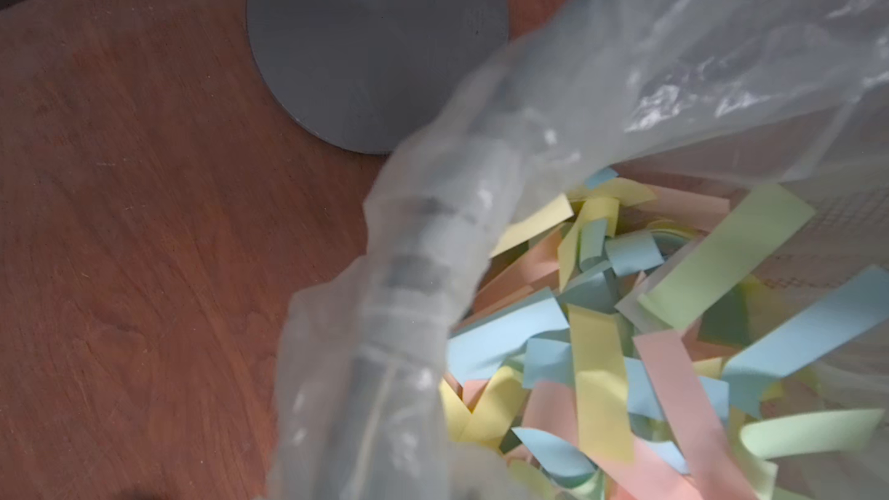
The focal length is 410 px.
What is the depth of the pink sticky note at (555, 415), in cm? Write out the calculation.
Actual size: about 1.8 cm
Opposite edges: (549, 432), (566, 386)
Apparent size = sqrt((566 - 549)^2 + (432 - 386)^2) = 49 px
Distance from the camera = focal length * actual size / apparent size = 410 * 1.8 / 49 = 15.1 cm
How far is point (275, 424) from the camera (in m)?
0.297
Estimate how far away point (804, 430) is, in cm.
14.7
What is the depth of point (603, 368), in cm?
16.1
